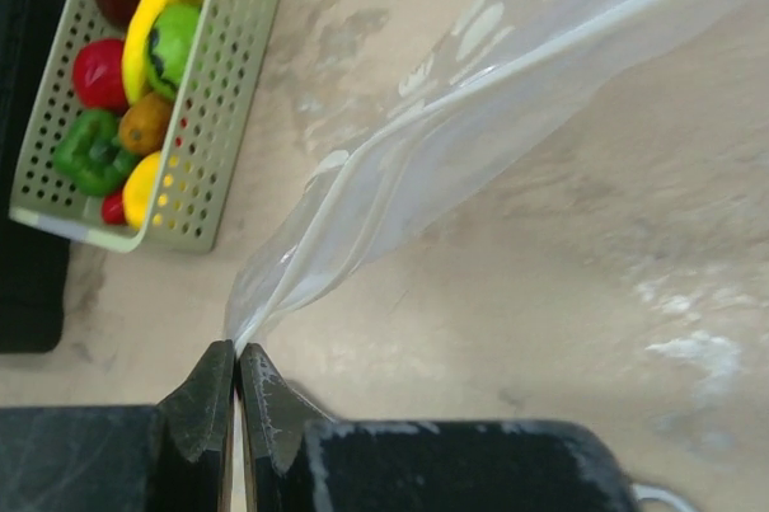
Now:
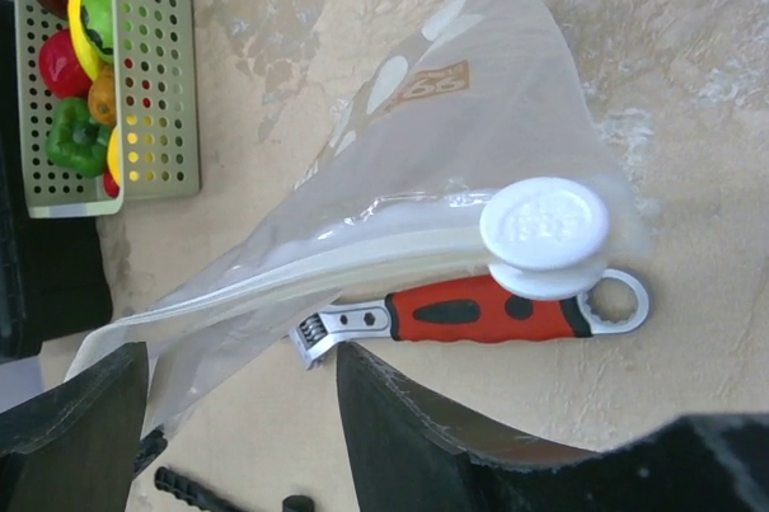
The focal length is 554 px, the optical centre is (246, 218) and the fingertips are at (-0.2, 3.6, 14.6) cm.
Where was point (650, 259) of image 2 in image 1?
[709, 494]
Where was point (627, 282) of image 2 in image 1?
[676, 506]
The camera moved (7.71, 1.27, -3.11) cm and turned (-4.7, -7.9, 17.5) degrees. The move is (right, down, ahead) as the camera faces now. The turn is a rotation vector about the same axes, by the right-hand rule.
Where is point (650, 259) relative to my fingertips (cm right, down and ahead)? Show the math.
Same point in image 1: (709, 494)
Lens distortion: small
Without the rotation = (709, 494) rotated by (4.7, 7.9, -17.5) degrees = (906, 297)
Disparity in x = 906 − 650 = 256 px
Pixels from centre = 906 − 246 = 660 px
Depth = (focal length × move right − pixels from centre × move ahead) / disparity = (554 × 7.71 − 660 × (-3.11)) / 256 = (4271.34 − (-2052.6)) / 256 = 6323.94 / 256 = 24.7 cm
Right of the camera ≈ 18.3 cm
Down from the camera ≈ 1.9 cm
From the fingertips = (right, down, depth) − fingertips = (18.3, 1.9, 24.7) − (-0.2, 3.6, 14.6) = (18.5, -1.7, 10.1) cm
Between the fingers? no
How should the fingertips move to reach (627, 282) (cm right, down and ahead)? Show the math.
Same point in image 1: (676, 506)
Lens distortion: small
Without the rotation = (676, 506) rotated by (4.7, 7.9, -17.5) degrees = (868, 319)
Disparity in x = 868 − 627 = 241 px
Pixels from centre = 868 − 246 = 622 px
Depth = (focal length × move right − pixels from centre × move ahead) / disparity = (554 × 7.71 − 622 × (-3.11)) / 241 = (4271.34 − (-1934.42)) / 241 = 6205.76 / 241 = 25.8 cm
Right of the camera ≈ 18.0 cm
Down from the camera ≈ 3.0 cm
From the fingertips = (right, down, depth) − fingertips = (18.0, 3.0, 25.8) − (-0.2, 3.6, 14.6) = (18.2, -0.6, 11.2) cm
Between the fingers? no
